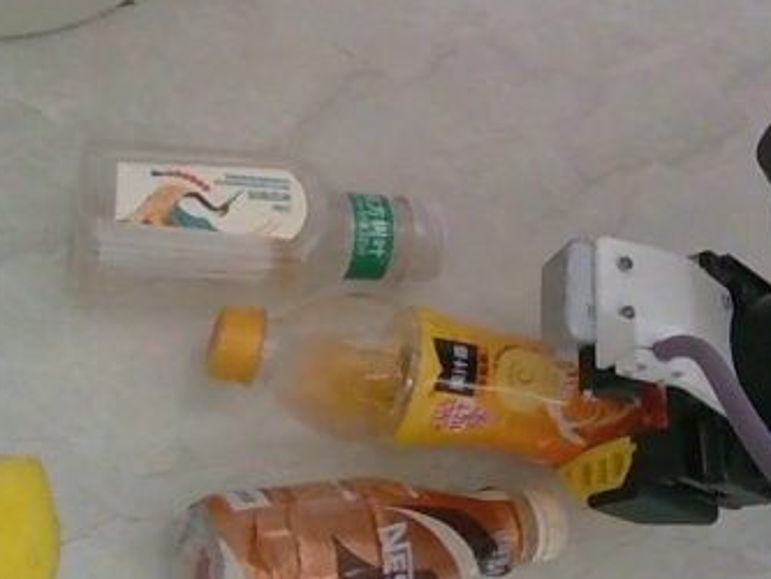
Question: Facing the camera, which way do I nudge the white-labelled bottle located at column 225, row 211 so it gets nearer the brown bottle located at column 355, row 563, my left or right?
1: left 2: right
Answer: 1: left

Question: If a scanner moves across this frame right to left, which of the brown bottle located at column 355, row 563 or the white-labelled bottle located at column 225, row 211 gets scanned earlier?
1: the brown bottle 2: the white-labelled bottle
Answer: 1: the brown bottle

